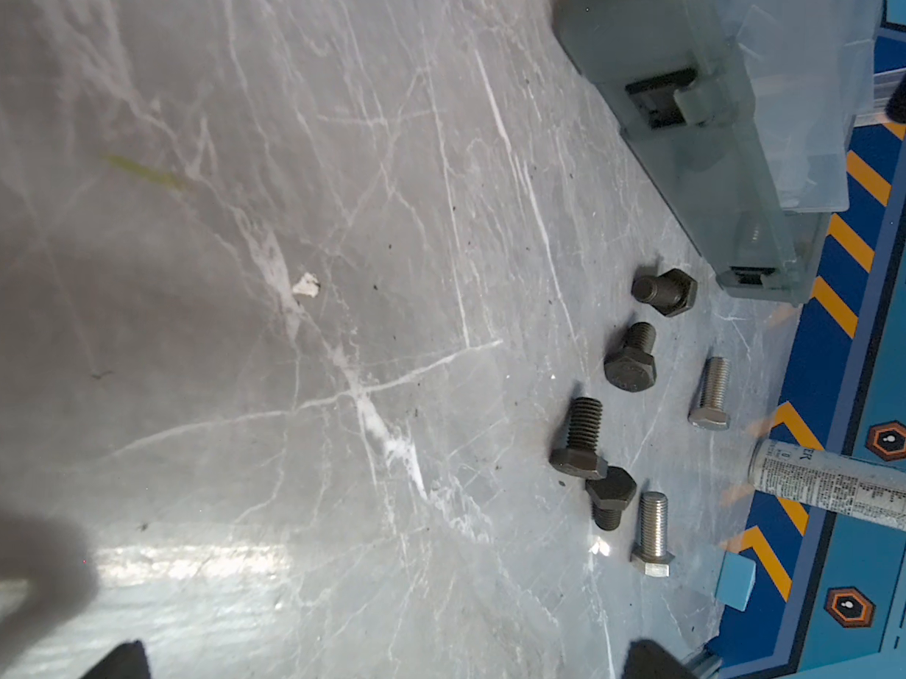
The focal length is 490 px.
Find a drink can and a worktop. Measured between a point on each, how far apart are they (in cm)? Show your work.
Drink can: at (846, 491), depth ≈ 50.5 cm
Worktop: at (82, 262), depth ≈ 9.4 cm
Offset in the image plane ≈ 54.1 cm
Depth offset = 50.5 - 9.4 = 41.1 cm
Straight-line distance = sqrt(offset in the image plane^2 + depth offset^2) = sqrt(54.1^2 + 41.1^2) = 67.9 cm
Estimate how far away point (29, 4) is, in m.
0.08
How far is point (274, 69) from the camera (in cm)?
11.2
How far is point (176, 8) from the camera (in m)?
0.10
